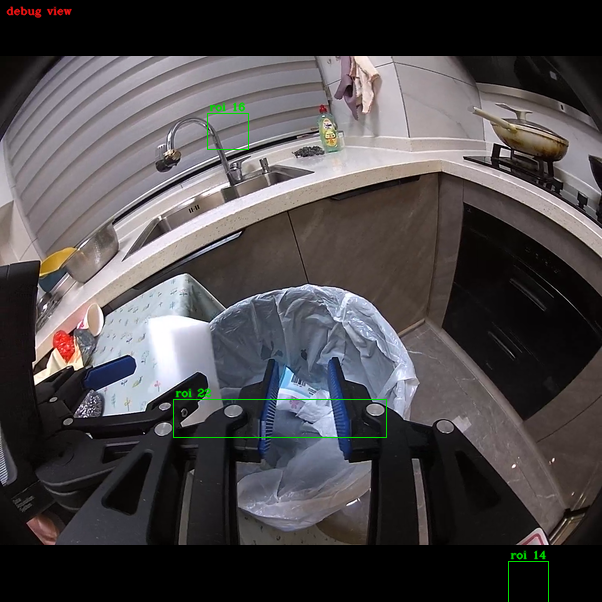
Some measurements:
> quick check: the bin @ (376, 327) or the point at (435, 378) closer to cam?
the bin @ (376, 327)
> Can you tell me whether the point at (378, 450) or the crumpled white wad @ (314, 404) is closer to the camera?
the point at (378, 450)
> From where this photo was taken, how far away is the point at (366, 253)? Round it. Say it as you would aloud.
sixty-four centimetres
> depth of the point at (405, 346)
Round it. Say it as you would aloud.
one hundred one centimetres
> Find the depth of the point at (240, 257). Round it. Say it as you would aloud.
fifty-one centimetres
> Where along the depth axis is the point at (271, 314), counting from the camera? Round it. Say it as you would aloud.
thirty-two centimetres
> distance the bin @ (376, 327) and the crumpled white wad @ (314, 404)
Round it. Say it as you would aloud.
nineteen centimetres
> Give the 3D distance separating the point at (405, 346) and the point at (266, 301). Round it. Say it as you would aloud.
ninety centimetres
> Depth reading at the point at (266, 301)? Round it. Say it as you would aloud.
thirty centimetres
